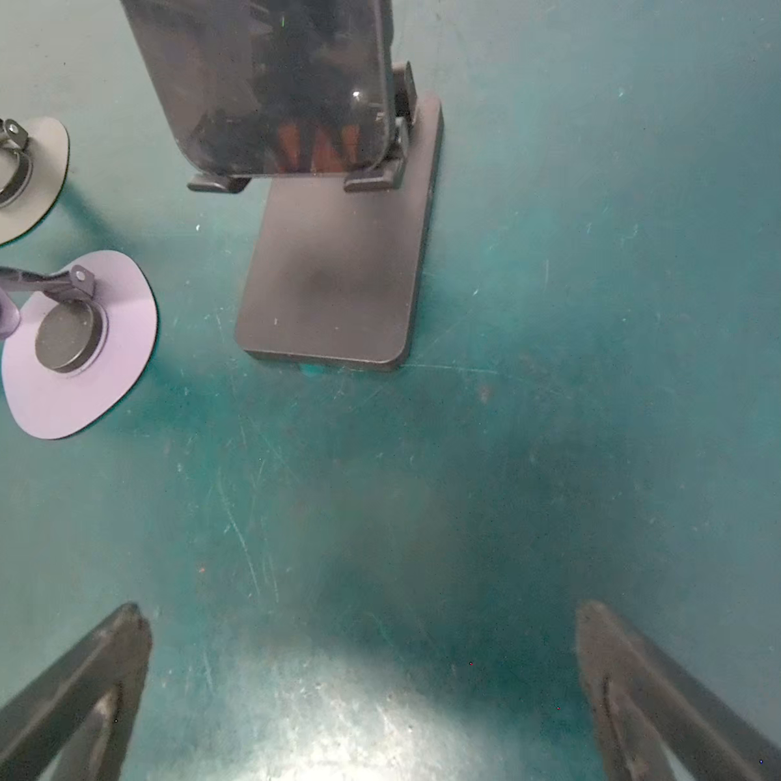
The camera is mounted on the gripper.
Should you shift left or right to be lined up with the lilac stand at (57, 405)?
left
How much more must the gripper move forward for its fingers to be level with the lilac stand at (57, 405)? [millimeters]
112
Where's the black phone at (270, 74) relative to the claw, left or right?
left
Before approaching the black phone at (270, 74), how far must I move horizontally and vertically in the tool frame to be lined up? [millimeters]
left: 23, then up: 104
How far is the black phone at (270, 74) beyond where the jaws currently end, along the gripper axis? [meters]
0.087
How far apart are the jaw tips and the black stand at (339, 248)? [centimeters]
13.0
